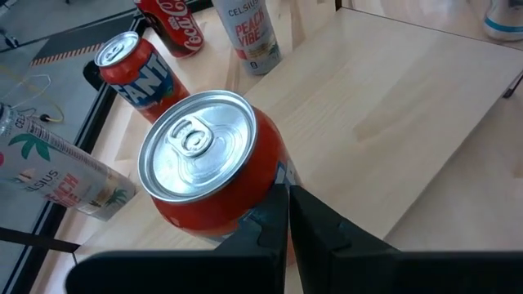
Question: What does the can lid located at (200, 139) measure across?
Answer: 57 millimetres

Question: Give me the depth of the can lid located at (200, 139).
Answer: 115 millimetres

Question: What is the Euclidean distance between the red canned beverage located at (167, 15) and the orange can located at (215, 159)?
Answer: 365 millimetres

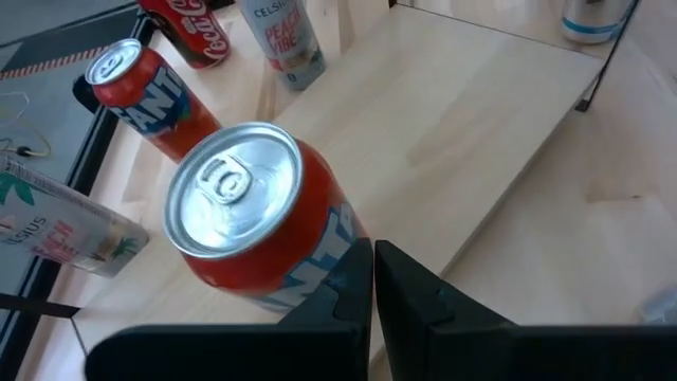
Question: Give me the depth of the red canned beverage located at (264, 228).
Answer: 105 millimetres

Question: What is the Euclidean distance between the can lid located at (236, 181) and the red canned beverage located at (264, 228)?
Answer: 21 millimetres

